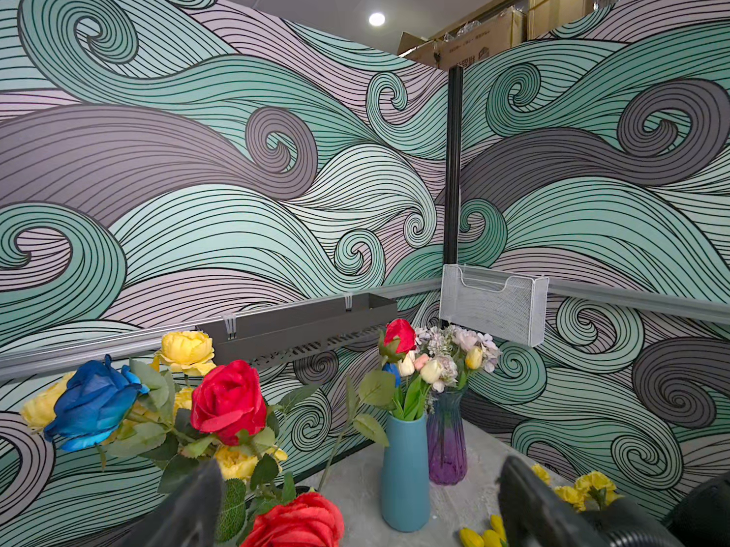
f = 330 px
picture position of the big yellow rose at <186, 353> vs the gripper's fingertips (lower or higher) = higher
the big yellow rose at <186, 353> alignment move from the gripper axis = 185 millimetres left and 137 millimetres down
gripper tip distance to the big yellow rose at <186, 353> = 319 millimetres
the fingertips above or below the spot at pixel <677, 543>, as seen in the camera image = above
